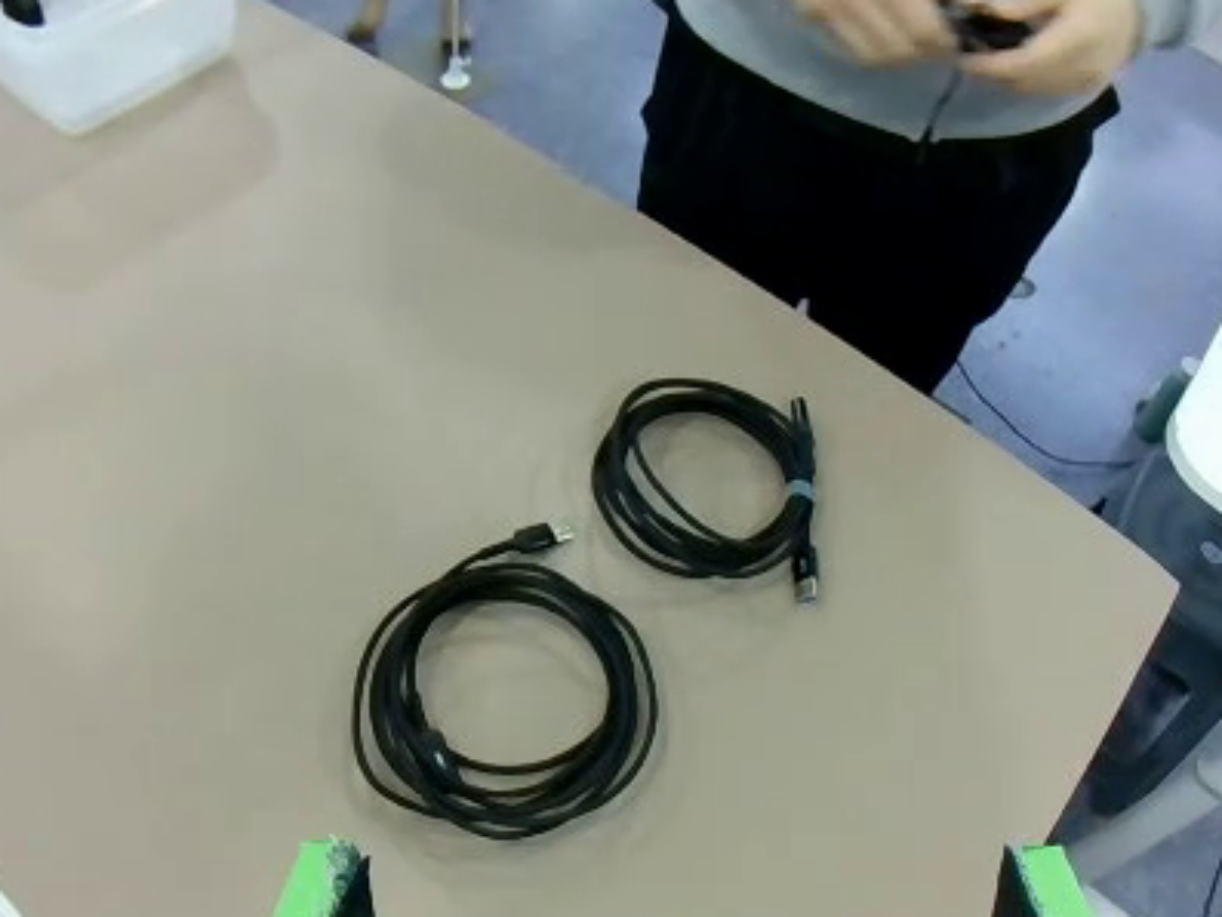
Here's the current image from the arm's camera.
Before the grasp: does the larger coil at (389, 703) fit within a 30 cm grip aperture? Answer yes or no. Answer: yes
Ranking the smaller coil at (795, 506) and the larger coil at (389, 703) by distance from the camera, which comes out farther? Answer in a sentence. Answer: The smaller coil is the more distant one.
Kindly provide the distance between the smaller coil at (795, 506) and the larger coil at (389, 703). Tell me briefly. Answer: Close to 25.4 cm.
